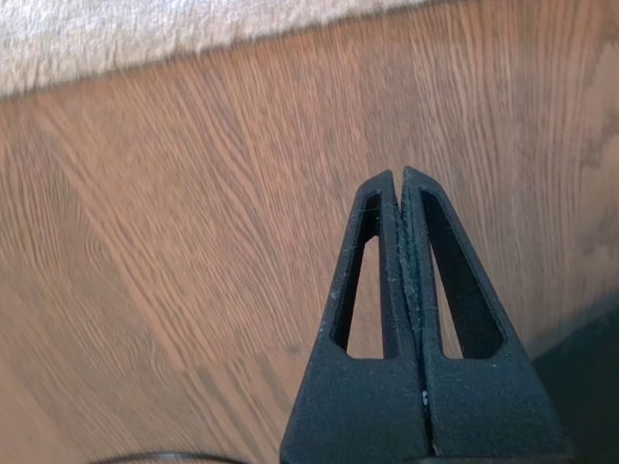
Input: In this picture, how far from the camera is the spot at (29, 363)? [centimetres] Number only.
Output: 50.9
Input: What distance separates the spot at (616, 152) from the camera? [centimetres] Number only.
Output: 42.8
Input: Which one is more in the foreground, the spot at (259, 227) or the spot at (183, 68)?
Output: spot at (183, 68)
